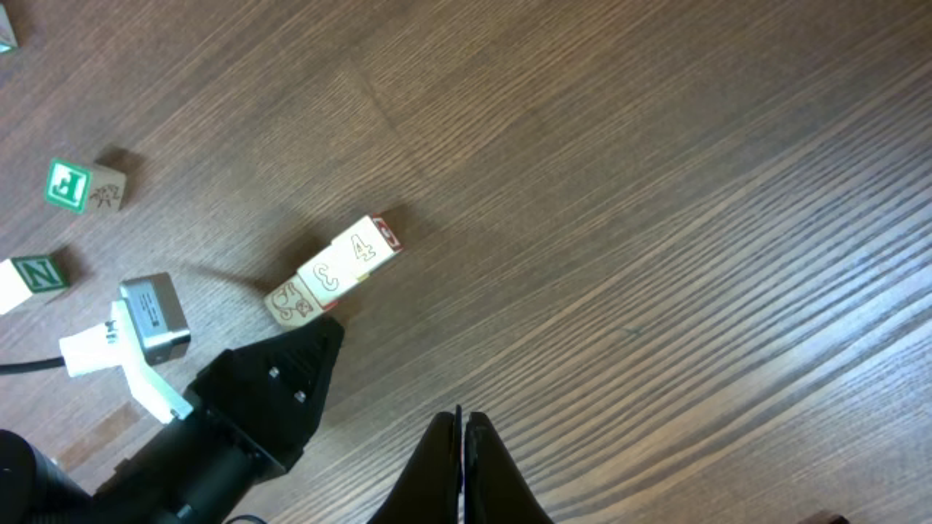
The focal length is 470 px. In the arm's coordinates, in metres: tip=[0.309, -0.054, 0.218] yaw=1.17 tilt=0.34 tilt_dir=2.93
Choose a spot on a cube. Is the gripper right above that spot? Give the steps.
Cube: at (34, 283)
Spot straight below the gripper: (485, 279)
Gap right in the picture ≈ -0.315 m
Gap up in the picture ≈ -0.005 m
Picture right, in the arm's axes = (cos(yaw), sin(yaw)) = (cos(1.17), sin(1.17)) = (0.390, 0.921)
Picture up, in the arm's axes = (-sin(yaw), cos(yaw)) = (-0.921, 0.390)
Move = gap right · picture right + gap up · picture up = -0.315 · (0.390, 0.921) + (-0.005) · (-0.921, 0.390) = (-0.118, -0.292) m
Goal = tip + move = (0.309, -0.054) + (-0.118, -0.292) = (0.191, -0.346) m
Distance to move = √((-0.118)² + (-0.292)²) = 0.315 m
Lined up (within 0.02 m)? 0.315 ≥ 0.02, so no
